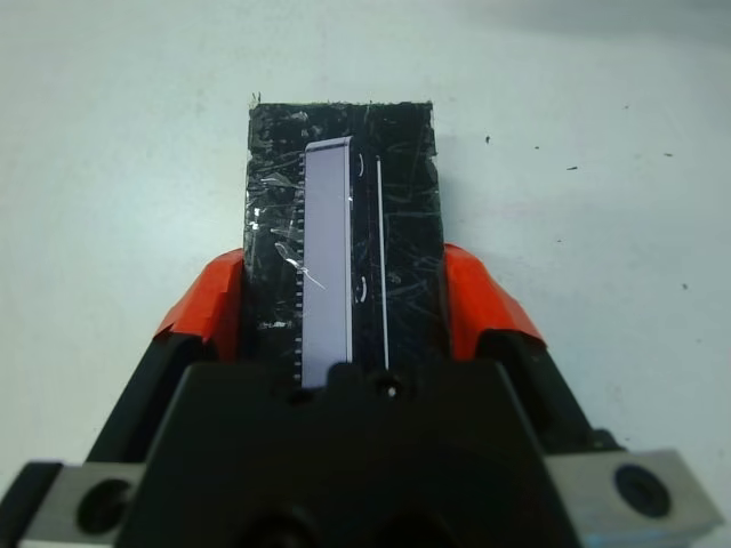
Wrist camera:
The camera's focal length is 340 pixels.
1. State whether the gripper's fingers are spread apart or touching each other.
The fingers are spread apart, with a black rectangular object between them.
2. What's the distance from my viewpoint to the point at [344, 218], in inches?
The distance from the camera to the point at [344, 218] is 4.2 in.
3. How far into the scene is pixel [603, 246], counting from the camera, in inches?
The distance from the camera to pixel [603, 246] comes out to 4.4 in.
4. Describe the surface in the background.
It is a plain, whitish surface with a few small dark specks on it.
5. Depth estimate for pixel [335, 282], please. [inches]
The range from the camera to pixel [335, 282] is 4.0 in.
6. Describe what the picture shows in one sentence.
A gripper with orange-red fingertips is positioned around a scuffed black rectangular object with a pale strip along its middle, above a whitish surface.
